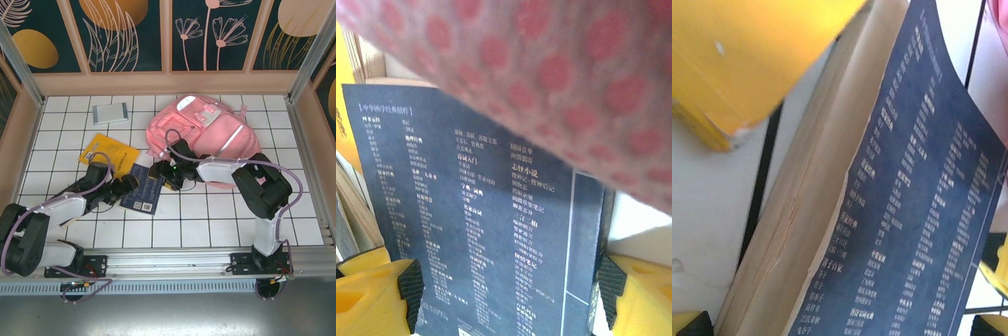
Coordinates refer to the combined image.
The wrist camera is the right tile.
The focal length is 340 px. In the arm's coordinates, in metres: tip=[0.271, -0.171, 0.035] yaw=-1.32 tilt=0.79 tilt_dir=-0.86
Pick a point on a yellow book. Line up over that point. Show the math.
Yellow book: at (710, 60)
Where the gripper would land: (812, 314)
Offset right in the picture ≈ -0.029 m
Offset up in the picture ≈ 0.068 m
Picture right, in the arm's axes = (cos(yaw), sin(yaw)) = (cos(-1.32), sin(-1.32)) = (0.248, -0.969)
Picture up, in the arm's axes = (-sin(yaw), cos(yaw)) = (0.969, 0.248)
Move = offset right × picture right + offset up × picture up = -0.029 × (0.248, -0.969) + 0.068 × (0.969, 0.248) = (0.059, 0.045) m
Goal = tip + move = (0.271, -0.171) + (0.059, 0.045) = (0.330, -0.126) m
Distance to move = √(0.059² + 0.045²) = 0.074 m
Lined up before the move (within 0.02 m)? 0.074 ≥ 0.02, so no
